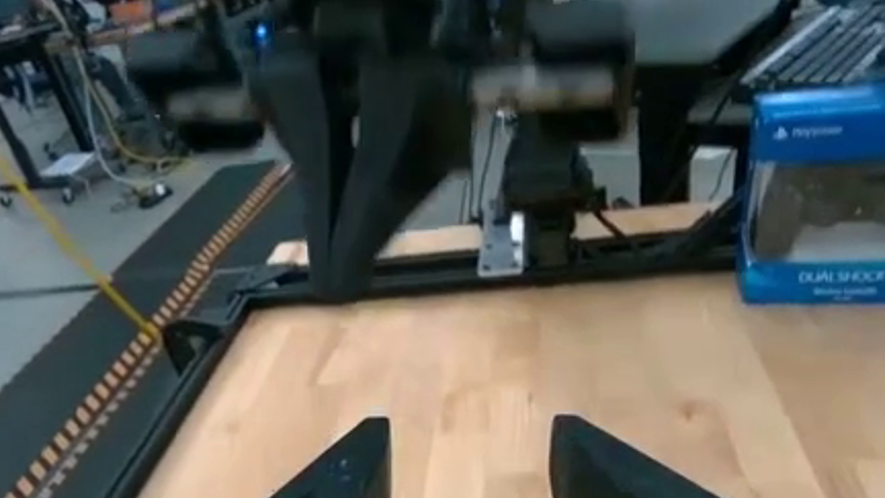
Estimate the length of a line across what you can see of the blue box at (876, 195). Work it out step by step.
True span ≈ 19.3 cm
Endpoints: (876, 83), (876, 302)
Apparent span = 302 − 83 = 219 px
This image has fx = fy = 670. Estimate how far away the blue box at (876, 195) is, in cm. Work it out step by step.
Depth = focal length × true span / apparent span = 670 × 19.3 / 219 = 59.0 cm
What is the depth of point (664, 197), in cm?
99.8
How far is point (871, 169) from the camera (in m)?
0.557
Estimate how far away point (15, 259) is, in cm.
351.4
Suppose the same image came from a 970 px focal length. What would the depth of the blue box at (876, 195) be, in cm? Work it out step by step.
Depth = focal length × true span / apparent span = 970 × 19.3 / 219 = 85.5 cm
